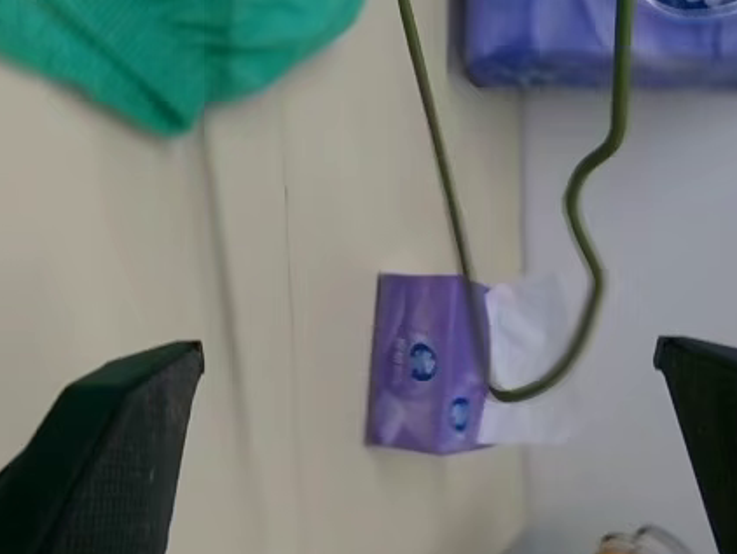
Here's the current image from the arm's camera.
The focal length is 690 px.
> So how far away from us is the spot at (285,441) in this picture?
1: 0.390 metres
2: 0.126 metres
3: 0.222 metres
1: 0.390 metres
> So how far away from us is the spot at (704,63) in this picture?
1: 2.630 metres
2: 1.559 metres
3: 0.924 metres
4: 0.548 metres
4: 0.548 metres
> So how far away from us is the spot at (379,297) in this picture?
1: 2.173 metres
2: 1.314 metres
3: 0.481 metres
4: 0.795 metres
3: 0.481 metres
